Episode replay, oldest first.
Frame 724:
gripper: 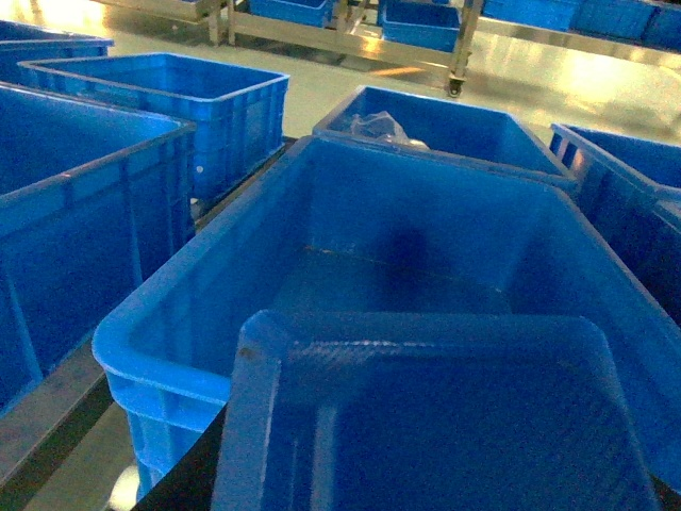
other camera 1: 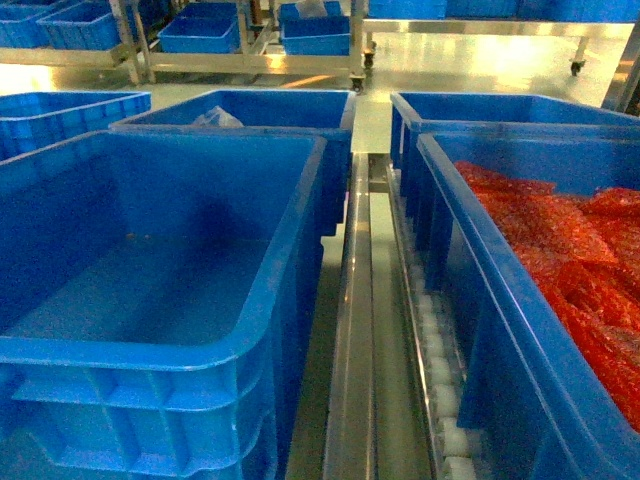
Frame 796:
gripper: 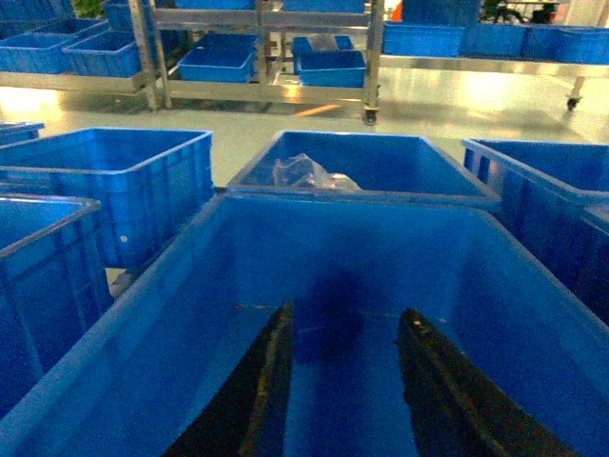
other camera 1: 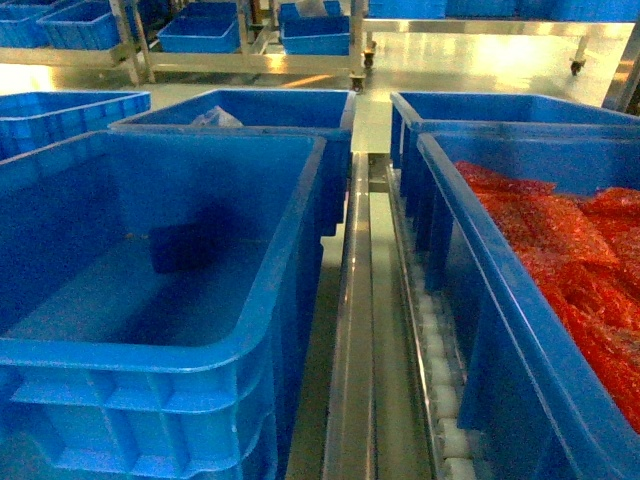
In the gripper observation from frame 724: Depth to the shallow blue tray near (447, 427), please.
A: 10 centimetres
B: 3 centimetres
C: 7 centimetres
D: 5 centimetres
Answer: C: 7 centimetres
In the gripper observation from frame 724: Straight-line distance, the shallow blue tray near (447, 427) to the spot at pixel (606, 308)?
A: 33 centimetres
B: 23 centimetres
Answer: A: 33 centimetres
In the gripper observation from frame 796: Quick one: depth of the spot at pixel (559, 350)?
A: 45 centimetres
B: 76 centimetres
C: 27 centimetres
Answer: C: 27 centimetres
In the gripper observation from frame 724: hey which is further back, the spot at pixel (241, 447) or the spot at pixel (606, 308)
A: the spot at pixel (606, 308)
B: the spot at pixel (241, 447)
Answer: A: the spot at pixel (606, 308)
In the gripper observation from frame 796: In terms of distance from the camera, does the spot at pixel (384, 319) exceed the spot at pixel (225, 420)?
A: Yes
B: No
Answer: A: Yes
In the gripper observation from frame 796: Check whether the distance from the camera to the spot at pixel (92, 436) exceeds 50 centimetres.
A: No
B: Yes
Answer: A: No
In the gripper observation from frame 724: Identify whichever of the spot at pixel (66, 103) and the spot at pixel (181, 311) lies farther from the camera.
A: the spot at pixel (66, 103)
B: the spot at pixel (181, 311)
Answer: A: the spot at pixel (66, 103)
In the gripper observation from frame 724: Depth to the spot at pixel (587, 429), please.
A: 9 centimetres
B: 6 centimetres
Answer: B: 6 centimetres
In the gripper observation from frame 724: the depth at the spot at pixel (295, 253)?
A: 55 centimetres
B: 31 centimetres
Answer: A: 55 centimetres
